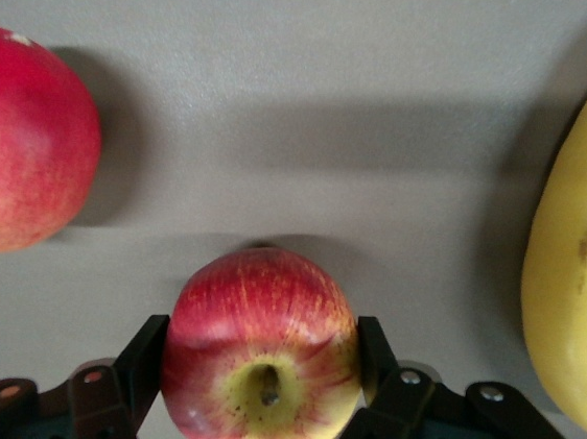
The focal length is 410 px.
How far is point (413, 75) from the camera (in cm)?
16.7
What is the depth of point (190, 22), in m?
0.167
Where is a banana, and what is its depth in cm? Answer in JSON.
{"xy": [571, 259], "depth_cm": 14.5}
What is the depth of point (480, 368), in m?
0.193
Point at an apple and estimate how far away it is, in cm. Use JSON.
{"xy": [260, 358], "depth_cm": 13.1}
